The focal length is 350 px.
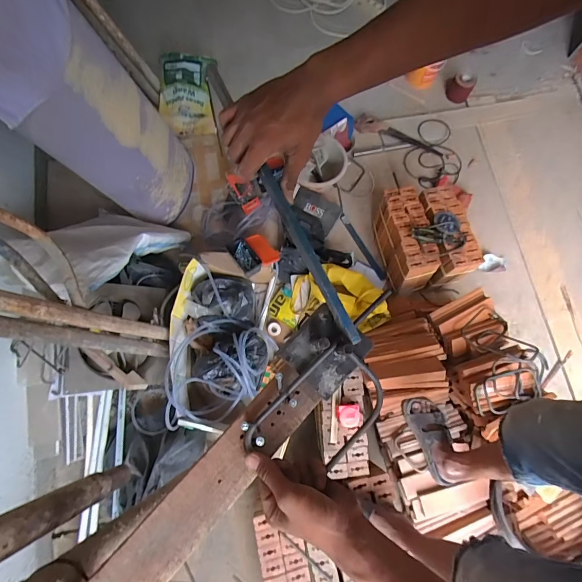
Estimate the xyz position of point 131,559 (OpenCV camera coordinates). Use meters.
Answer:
(-0.157, 0.265, 0.340)

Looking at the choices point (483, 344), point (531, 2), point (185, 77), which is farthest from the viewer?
point (185, 77)

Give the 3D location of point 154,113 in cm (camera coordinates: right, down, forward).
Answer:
(-48.9, -63.5, 125.0)

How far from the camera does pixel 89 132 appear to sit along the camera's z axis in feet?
3.38

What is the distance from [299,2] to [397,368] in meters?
2.00

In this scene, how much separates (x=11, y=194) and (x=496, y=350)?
182.7cm

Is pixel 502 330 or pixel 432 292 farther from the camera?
pixel 432 292

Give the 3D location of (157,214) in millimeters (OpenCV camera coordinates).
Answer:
(-528, -302, 1376)

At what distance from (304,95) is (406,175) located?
1.38 metres

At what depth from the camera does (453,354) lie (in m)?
1.13

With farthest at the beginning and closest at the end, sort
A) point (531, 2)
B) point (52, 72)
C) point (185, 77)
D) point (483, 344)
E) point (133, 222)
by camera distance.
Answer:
1. point (185, 77)
2. point (133, 222)
3. point (483, 344)
4. point (52, 72)
5. point (531, 2)

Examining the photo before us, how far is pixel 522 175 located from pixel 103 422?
2.05m

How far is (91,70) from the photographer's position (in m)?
0.99

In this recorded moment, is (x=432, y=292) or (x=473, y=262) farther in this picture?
(x=432, y=292)

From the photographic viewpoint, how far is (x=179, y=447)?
1.10 metres

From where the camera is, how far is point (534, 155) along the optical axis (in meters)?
1.69

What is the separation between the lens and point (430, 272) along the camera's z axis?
4.193 feet

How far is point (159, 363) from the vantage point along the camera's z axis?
125.0 cm

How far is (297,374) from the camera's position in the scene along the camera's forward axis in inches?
16.08

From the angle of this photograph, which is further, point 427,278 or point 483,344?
point 427,278

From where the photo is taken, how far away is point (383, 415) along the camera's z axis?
111.7 cm

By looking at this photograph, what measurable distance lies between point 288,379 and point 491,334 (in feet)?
3.21

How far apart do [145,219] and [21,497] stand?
3.273 feet
